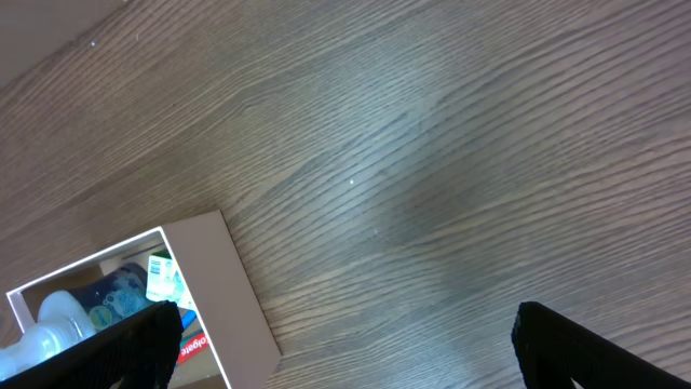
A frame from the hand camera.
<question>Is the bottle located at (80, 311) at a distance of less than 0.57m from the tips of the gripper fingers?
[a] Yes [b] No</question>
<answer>[a] Yes</answer>
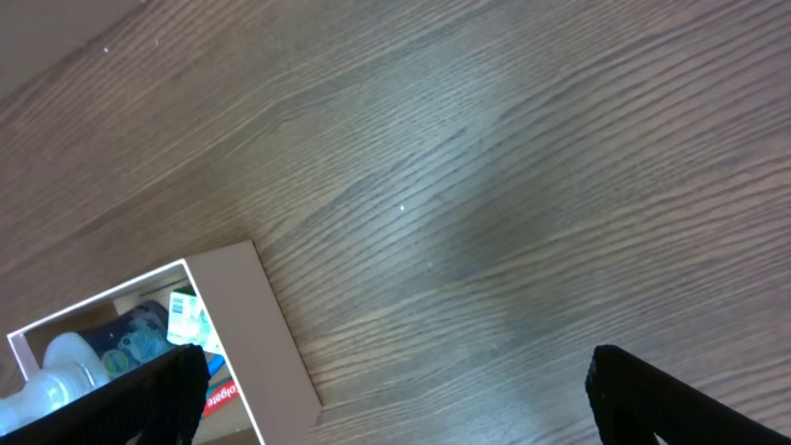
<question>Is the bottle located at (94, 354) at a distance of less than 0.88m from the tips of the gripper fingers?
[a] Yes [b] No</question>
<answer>[a] Yes</answer>
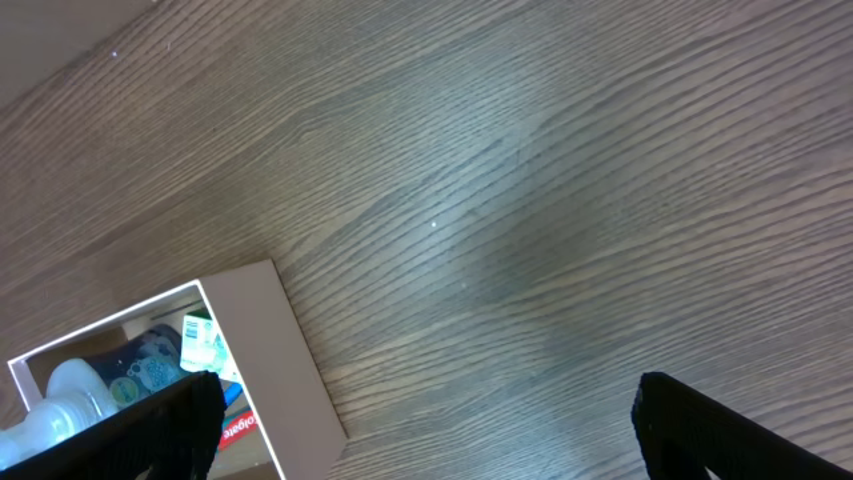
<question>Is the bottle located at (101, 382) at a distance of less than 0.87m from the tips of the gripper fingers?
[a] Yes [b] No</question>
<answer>[a] Yes</answer>
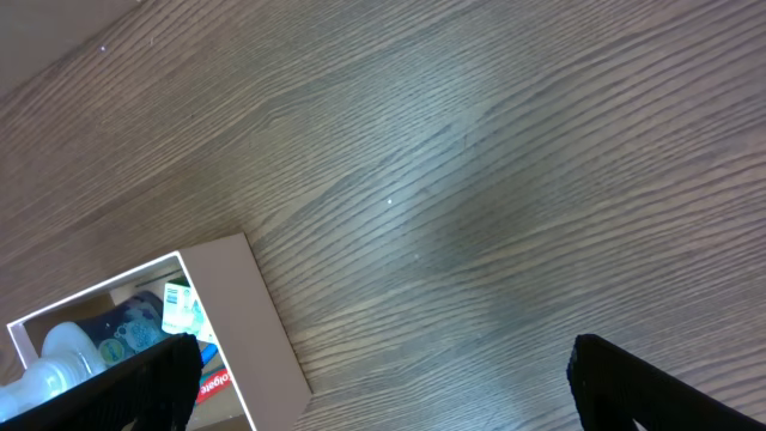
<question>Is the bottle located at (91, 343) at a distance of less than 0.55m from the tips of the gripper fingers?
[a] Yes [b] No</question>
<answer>[a] Yes</answer>
